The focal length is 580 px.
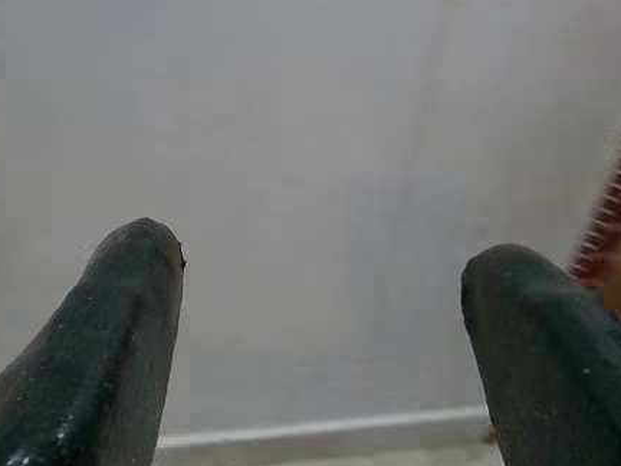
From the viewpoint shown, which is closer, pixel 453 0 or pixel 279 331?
pixel 453 0

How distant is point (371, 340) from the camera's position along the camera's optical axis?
874 millimetres

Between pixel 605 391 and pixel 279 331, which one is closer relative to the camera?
pixel 605 391

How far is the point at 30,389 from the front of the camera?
59 mm

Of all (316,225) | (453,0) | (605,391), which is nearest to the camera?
(605,391)

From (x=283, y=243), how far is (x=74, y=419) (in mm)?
703

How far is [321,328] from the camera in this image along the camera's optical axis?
841 millimetres

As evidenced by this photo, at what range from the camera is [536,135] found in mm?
769

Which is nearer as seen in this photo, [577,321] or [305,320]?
[577,321]

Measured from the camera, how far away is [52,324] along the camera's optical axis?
0.227 ft

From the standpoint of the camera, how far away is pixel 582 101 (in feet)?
2.486

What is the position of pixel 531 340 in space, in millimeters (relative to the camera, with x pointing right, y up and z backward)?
(29, -14, -78)

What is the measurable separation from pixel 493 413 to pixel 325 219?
666 mm

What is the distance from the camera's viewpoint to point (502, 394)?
0.087 meters

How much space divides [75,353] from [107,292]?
1.2cm

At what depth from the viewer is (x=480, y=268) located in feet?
0.326

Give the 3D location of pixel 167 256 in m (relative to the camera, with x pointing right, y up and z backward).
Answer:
(-0.022, -0.004, -0.091)

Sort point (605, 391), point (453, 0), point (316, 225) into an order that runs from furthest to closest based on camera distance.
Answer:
point (316, 225), point (453, 0), point (605, 391)

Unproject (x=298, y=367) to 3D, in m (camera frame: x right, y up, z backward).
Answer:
(-0.019, -0.200, -0.872)

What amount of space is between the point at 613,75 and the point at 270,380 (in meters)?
0.618

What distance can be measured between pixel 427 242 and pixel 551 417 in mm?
749

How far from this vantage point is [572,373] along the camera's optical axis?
68 millimetres
